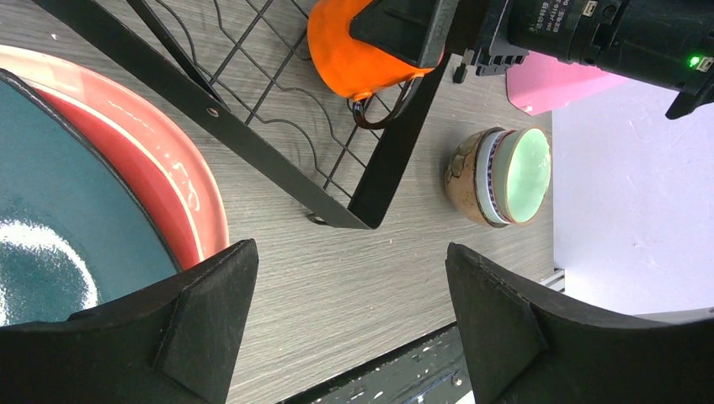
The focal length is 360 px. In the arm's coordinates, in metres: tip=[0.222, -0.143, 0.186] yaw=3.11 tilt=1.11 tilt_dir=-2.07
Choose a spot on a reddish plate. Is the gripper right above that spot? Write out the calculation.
Reddish plate: at (143, 159)
Where the gripper would land: (198, 236)
Error right in the picture ≈ -0.054 m
Error up in the picture ≈ 0.042 m
Picture right, in the arm's axes = (cos(yaw), sin(yaw)) = (cos(3.11), sin(3.11)) = (-1.000, 0.032)
Picture up, in the arm's axes = (-sin(yaw), cos(yaw)) = (-0.032, -1.000)
Move = error right × picture right + error up × picture up = -0.054 × (-1.000, 0.032) + 0.042 × (-0.032, -1.000) = (0.053, -0.044) m
Goal = tip + move = (0.222, -0.143) + (0.053, -0.044) = (0.275, -0.187) m
Distance to move = √(0.053² + (-0.044)²) = 0.069 m
Lined up (within 0.02 m)? 0.069 ≥ 0.02, so no
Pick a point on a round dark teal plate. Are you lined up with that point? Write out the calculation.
Round dark teal plate: at (50, 244)
Where the gripper would land: (198, 236)
Error right in the picture ≈ -0.090 m
Error up in the picture ≈ 0.000 m
Picture right, in the arm's axes = (cos(yaw), sin(yaw)) = (cos(3.11), sin(3.11)) = (-1.000, 0.032)
Picture up, in the arm's axes = (-sin(yaw), cos(yaw)) = (-0.032, -1.000)
Move = error right × picture right + error up × picture up = -0.090 × (-1.000, 0.032) + 0.000 × (-0.032, -1.000) = (0.090, -0.003) m
Goal = tip + move = (0.222, -0.143) + (0.090, -0.003) = (0.312, -0.146) m
Distance to move = √(0.090² + (-0.003)²) = 0.090 m
Lined up (within 0.02 m)? 0.090 ≥ 0.02, so no
